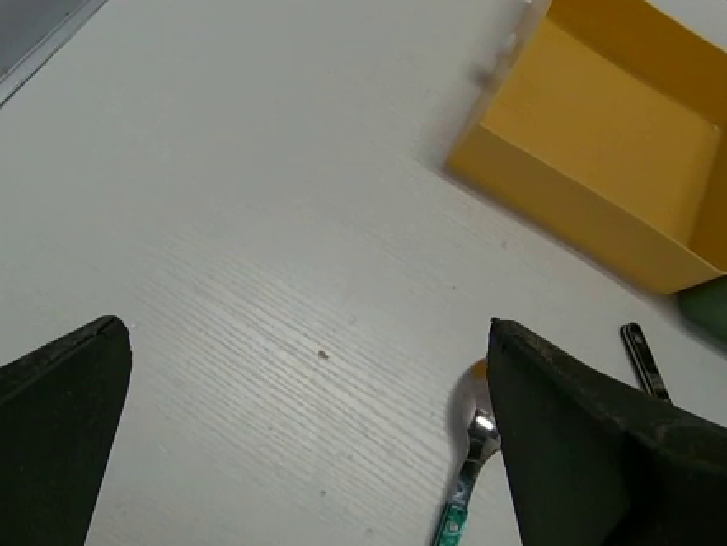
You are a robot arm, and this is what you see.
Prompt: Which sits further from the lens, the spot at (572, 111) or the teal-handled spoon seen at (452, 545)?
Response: spot at (572, 111)

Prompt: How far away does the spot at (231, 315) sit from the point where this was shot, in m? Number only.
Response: 0.388

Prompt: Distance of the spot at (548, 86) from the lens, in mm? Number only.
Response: 513

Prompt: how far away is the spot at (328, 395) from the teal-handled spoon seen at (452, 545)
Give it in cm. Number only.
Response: 11.0

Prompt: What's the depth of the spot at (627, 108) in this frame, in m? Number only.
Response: 0.529

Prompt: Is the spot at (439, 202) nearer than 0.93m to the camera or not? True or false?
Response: true

